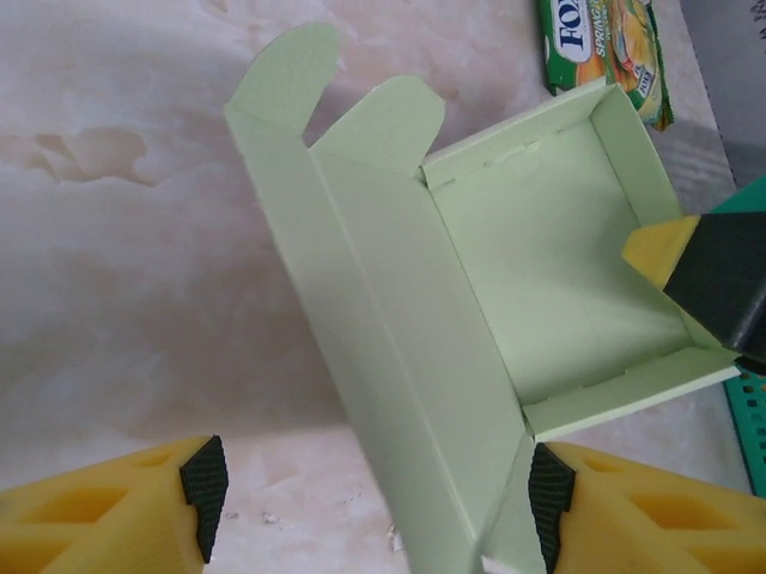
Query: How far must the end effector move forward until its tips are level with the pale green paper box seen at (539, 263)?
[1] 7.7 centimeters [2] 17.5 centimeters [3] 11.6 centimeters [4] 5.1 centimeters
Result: 2
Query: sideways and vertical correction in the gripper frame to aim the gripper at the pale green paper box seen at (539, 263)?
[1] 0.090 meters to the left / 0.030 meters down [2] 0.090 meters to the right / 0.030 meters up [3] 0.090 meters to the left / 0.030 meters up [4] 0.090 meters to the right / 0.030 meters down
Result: 4
